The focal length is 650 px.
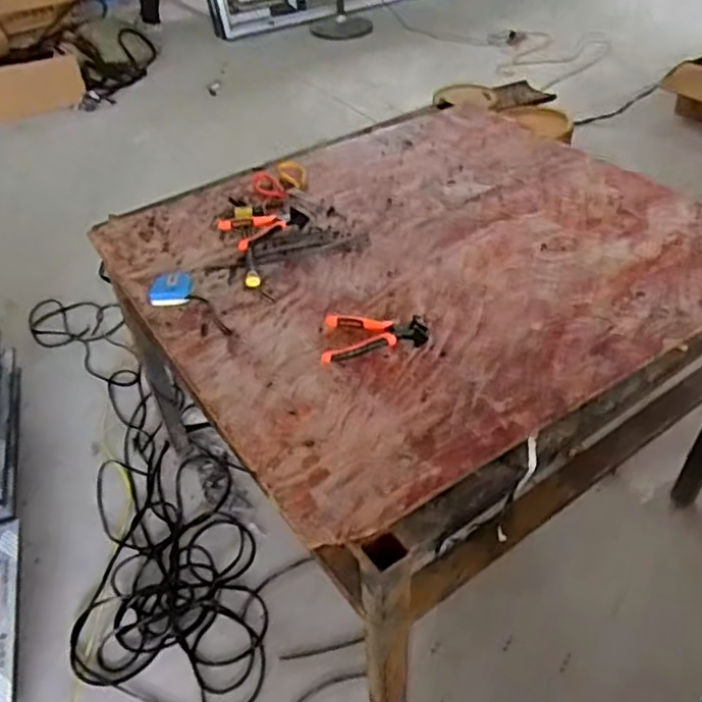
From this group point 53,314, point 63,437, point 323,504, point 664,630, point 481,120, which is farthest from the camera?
point 53,314

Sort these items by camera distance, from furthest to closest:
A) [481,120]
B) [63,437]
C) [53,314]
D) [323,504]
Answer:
[53,314]
[63,437]
[481,120]
[323,504]

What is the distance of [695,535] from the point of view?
1.50m

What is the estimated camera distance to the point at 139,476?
5.817 ft

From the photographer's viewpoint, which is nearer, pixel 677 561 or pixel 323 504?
pixel 323 504

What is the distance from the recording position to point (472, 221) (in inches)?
50.72

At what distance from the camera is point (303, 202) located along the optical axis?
1.36 metres

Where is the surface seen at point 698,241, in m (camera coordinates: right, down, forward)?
(0.640, -0.201, 1.209)

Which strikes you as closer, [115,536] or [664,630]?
[664,630]

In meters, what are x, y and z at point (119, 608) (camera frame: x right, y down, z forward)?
(-0.534, 0.595, 1.502)

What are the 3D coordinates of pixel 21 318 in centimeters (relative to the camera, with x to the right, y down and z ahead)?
(-107.5, -10.7, 212.7)

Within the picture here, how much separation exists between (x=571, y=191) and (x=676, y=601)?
91.4 centimetres

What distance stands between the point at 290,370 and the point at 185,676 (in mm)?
811

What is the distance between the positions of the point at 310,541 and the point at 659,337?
0.63 m

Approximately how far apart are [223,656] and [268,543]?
11.25 inches

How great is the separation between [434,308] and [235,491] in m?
0.90

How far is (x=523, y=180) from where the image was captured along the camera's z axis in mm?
1391

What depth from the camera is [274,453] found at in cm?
89.0

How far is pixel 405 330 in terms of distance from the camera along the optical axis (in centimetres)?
102.0

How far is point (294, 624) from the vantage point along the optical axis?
1.46 metres

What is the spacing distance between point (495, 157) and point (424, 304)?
1.811 feet

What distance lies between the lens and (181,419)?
1814 mm
